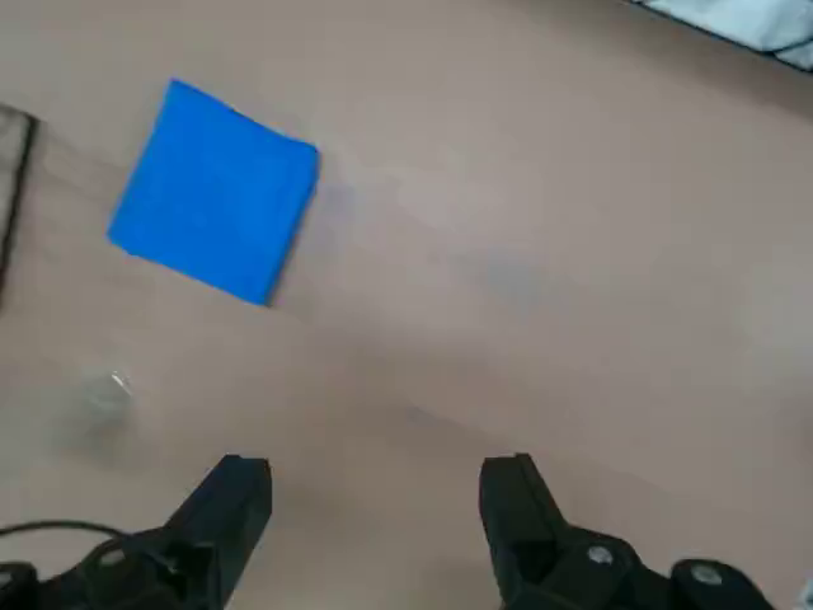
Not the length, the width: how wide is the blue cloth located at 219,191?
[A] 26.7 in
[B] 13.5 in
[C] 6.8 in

C

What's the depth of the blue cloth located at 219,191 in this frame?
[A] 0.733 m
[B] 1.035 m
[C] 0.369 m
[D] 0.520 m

D

